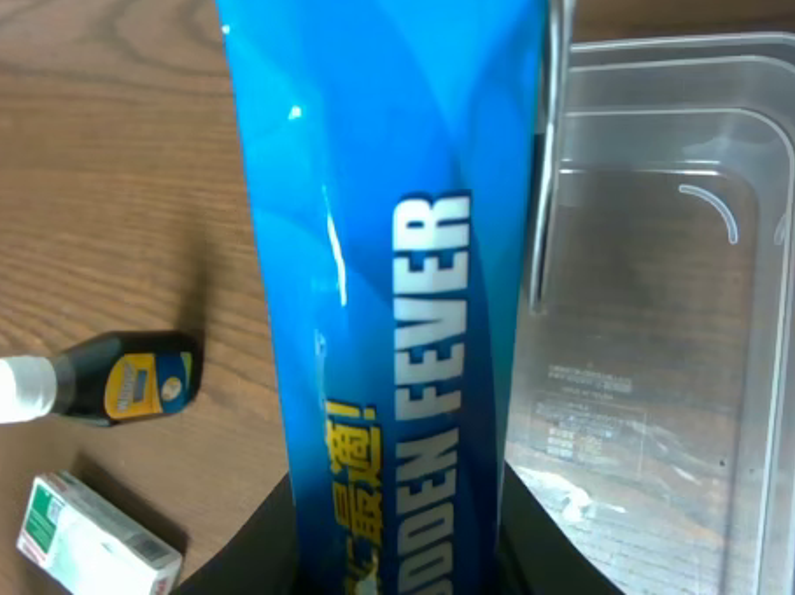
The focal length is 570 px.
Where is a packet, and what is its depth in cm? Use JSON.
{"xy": [382, 55], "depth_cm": 4.6}
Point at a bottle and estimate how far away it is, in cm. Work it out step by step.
Location: (126, 377)
Edges: (83, 343), (99, 424)
Size in the image = sqrt((99 - 83)^2 + (424 - 343)^2) = 83 px
Real size: about 4.3 cm
Distance = focal length * real size / size in the image = 570 * 4.3 / 83 = 29.5 cm
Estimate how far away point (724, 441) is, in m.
0.222
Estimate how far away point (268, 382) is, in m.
0.328
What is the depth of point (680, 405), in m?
0.229
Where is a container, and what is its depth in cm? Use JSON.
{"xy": [668, 447], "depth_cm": 23.0}
